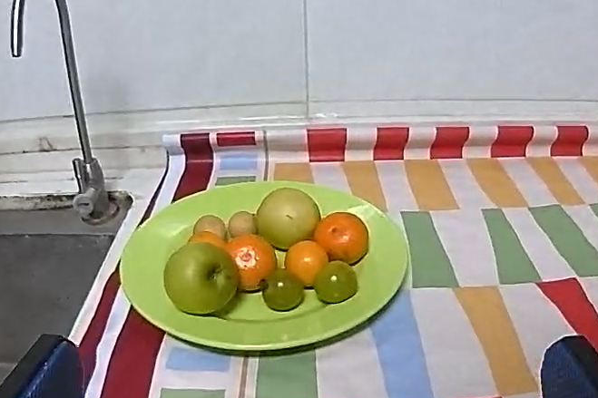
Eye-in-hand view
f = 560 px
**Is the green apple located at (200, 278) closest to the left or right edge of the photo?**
Left.

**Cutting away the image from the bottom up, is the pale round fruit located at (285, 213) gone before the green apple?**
No.

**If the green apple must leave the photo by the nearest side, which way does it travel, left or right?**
Left.

